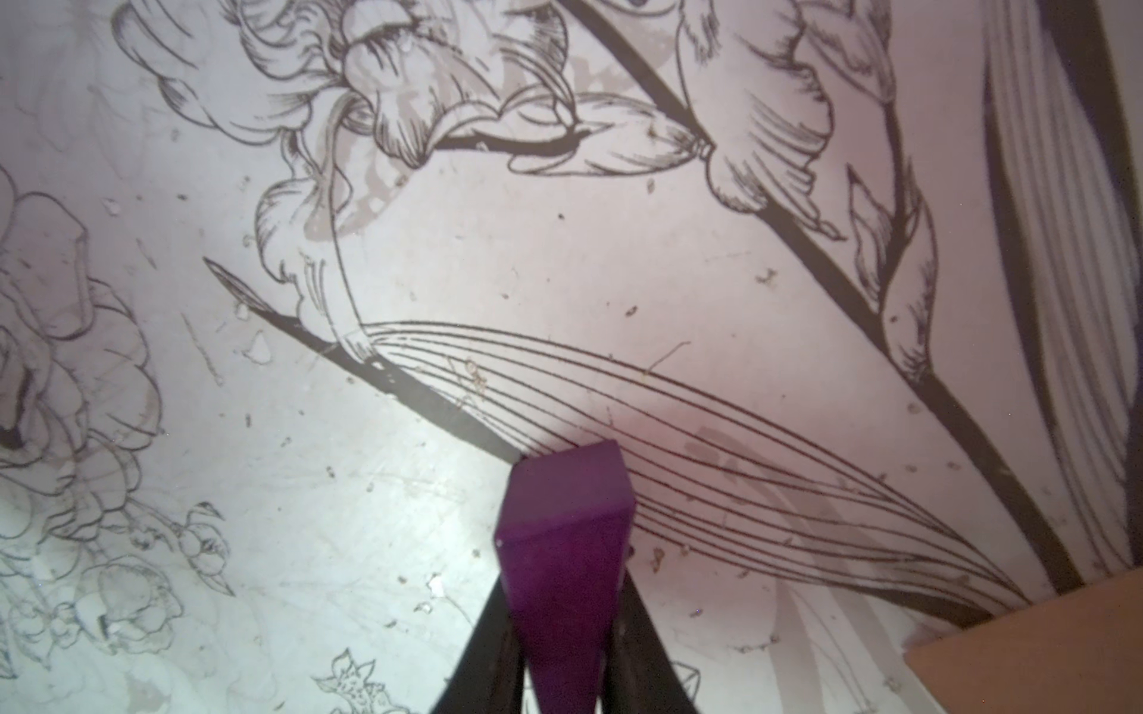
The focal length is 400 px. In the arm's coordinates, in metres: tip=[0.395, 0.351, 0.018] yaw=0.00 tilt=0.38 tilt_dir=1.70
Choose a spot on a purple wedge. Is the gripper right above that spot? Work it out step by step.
Purple wedge: pixel (565, 533)
Spot straight below the gripper: (564, 578)
Error right in the picture ≈ 0.001 m
Error up in the picture ≈ 0.023 m
Picture right, in the arm's axes = (cos(yaw), sin(yaw)) = (cos(0.00), sin(0.00)) = (1.000, 0.000)
Picture up, in the arm's axes = (-sin(yaw), cos(yaw)) = (0.000, 1.000)
Move = error right · picture right + error up · picture up = 0.001 · (1.000, 0.000) + 0.023 · (0.000, 1.000) = (0.001, 0.023) m
Target = tip + move = (0.395, 0.351) + (0.001, 0.023) = (0.396, 0.374) m
Distance to move = √(0.001² + 0.023²) = 0.023 m
Lined up (within 0.02 m)? 0.023 ≥ 0.02, so no
